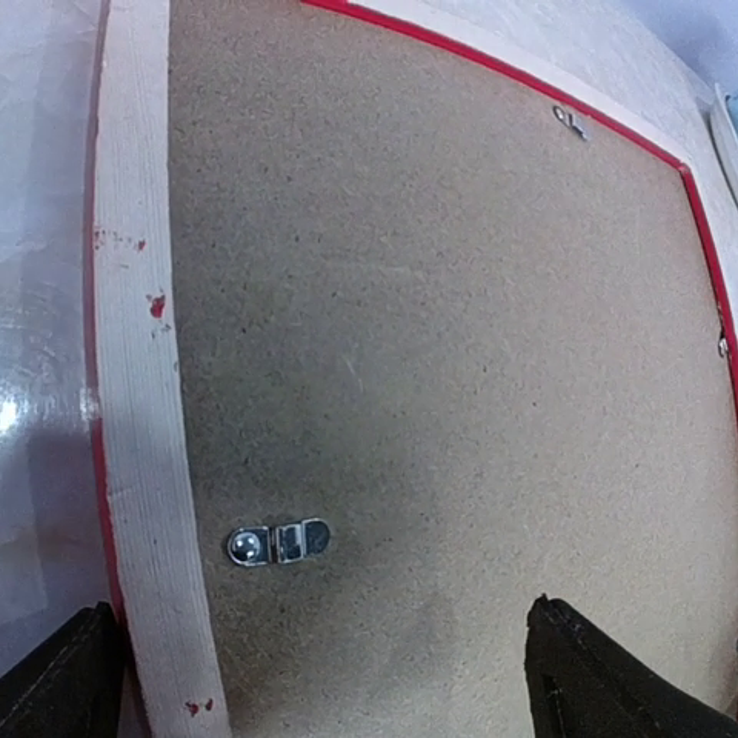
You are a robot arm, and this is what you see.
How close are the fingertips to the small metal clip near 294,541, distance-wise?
2.8 centimeters
